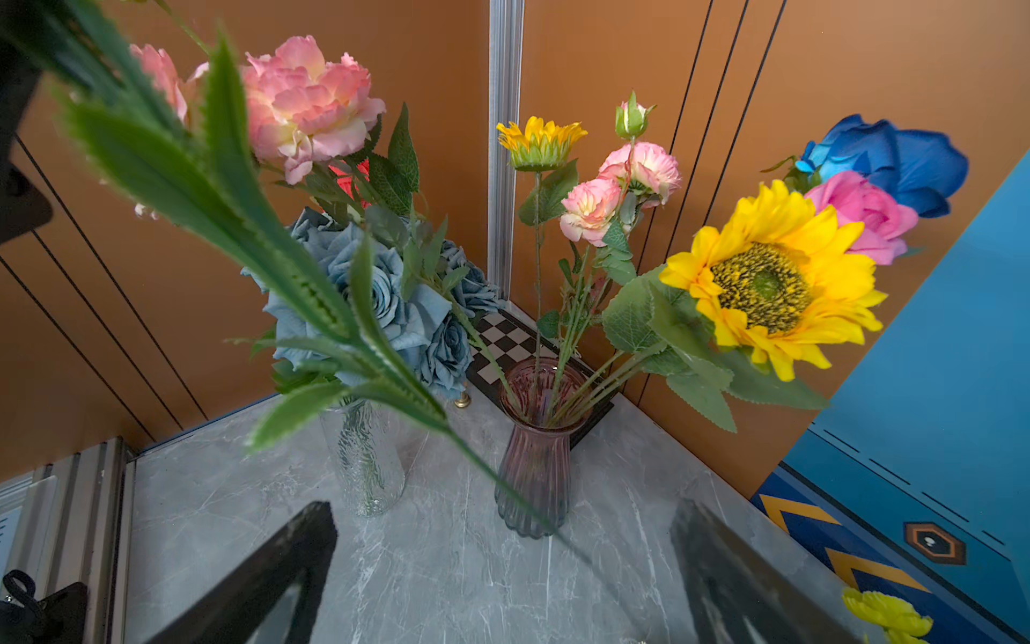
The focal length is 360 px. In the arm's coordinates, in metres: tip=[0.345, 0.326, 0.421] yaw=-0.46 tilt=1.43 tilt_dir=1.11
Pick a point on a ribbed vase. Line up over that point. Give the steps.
Ribbed vase: pixel (536, 469)
Going straight down, the gripper lands: below the image
Offset right in the image ≈ 0.043 m
Offset up in the image ≈ 0.191 m
Image right, in the arm's axes = (cos(yaw), sin(yaw)) = (cos(-0.46), sin(-0.46)) = (0.896, -0.444)
Image up, in the arm's axes = (-sin(yaw), cos(yaw)) = (0.444, 0.896)
Move = offset right × image right + offset up × image up = 0.043 × (0.896, -0.444) + 0.191 × (0.444, 0.896) = (0.123, 0.152) m
Goal = tip + move = (0.345, 0.326) + (0.123, 0.152) = (0.468, 0.478) m
Length of the move = √(0.123² + 0.152²) = 0.196 m
Already lined up (within 0.02 m)? 0.196 ≥ 0.02, so no
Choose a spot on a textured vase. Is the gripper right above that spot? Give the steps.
Textured vase: pixel (368, 462)
Going straight down, the gripper lands: below the image
Offset right in the image ≈ -0.157 m
Offset up in the image ≈ 0.213 m
Image right, in the arm's axes = (cos(yaw), sin(yaw)) = (cos(-0.46), sin(-0.46)) = (0.896, -0.444)
Image up, in the arm's axes = (-sin(yaw), cos(yaw)) = (0.444, 0.896)
Move = offset right × image right + offset up × image up = -0.157 × (0.896, -0.444) + 0.213 × (0.444, 0.896) = (-0.046, 0.261) m
Goal = tip + move = (0.345, 0.326) + (-0.046, 0.261) = (0.299, 0.587) m
Length of the move = √((-0.046)² + 0.261²) = 0.265 m
Lined up (within 0.02 m)? 0.265 ≥ 0.02, so no
